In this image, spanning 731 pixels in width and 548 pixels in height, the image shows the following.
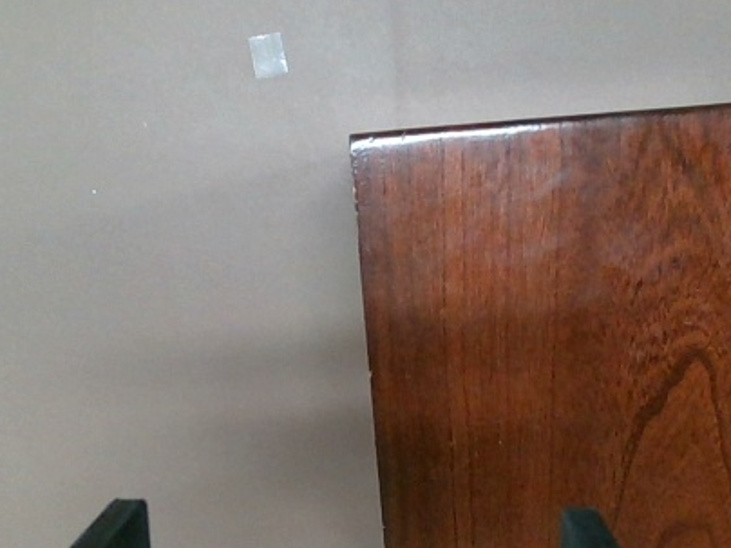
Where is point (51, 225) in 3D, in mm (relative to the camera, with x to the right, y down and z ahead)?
(-239, -37, 531)

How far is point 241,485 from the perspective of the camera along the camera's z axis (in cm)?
55.8

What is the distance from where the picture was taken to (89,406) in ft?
1.802

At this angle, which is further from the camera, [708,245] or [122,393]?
[122,393]

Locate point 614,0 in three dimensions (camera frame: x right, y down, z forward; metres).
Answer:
(0.180, -0.198, 0.515)

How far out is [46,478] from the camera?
0.557 m

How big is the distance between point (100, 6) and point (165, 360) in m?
0.266

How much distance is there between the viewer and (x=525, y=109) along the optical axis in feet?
1.719

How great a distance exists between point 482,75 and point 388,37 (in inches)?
2.92

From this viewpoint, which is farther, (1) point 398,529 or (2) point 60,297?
(2) point 60,297

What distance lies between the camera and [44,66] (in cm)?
51.6

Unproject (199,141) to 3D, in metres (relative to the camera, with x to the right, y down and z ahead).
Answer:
(-0.123, -0.098, 0.524)

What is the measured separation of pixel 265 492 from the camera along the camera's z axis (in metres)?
0.559

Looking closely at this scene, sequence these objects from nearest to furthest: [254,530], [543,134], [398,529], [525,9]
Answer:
1. [543,134]
2. [398,529]
3. [525,9]
4. [254,530]

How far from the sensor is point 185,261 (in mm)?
535

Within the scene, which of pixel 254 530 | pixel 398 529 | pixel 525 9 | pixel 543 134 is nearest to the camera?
pixel 543 134

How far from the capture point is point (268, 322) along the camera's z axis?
541mm

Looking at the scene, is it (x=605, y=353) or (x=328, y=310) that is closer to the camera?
(x=605, y=353)

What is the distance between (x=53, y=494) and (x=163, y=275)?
8.07 inches

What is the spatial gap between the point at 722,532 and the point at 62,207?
483 mm

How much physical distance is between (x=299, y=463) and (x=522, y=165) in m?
0.333

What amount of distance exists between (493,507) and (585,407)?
2.64 inches

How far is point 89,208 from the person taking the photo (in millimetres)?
529
